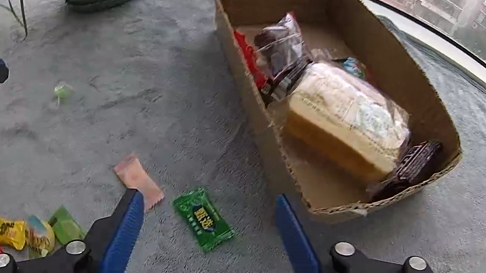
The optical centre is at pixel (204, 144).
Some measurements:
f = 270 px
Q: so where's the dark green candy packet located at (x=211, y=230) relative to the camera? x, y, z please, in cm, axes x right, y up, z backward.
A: 0.3, -7.4, -18.4
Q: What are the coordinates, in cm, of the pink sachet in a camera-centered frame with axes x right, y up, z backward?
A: -6.1, -3.7, -21.0
